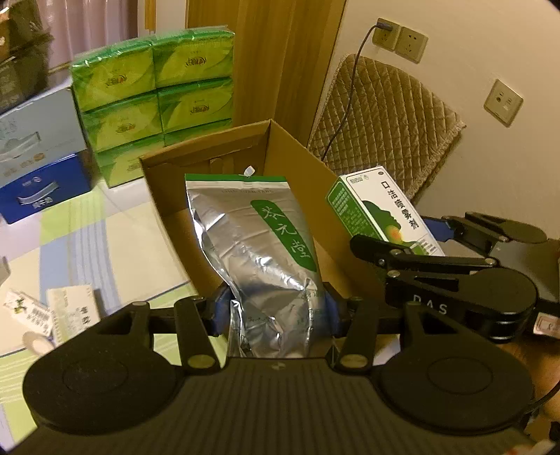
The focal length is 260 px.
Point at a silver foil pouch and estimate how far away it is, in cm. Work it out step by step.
Location: (253, 236)
Edge pixels: (217, 273), (314, 247)
Apparent size = sqrt((314 - 217)^2 + (273 - 247)^2) = 100 px
Real size: about 5.3 cm
Distance from the camera = focal length * real size / apparent size = 260 * 5.3 / 100 = 13.8 cm
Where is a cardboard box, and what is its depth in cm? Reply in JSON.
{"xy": [263, 146], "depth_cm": 42.5}
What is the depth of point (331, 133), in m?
0.82
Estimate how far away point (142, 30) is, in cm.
76.5
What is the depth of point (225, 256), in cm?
13.2
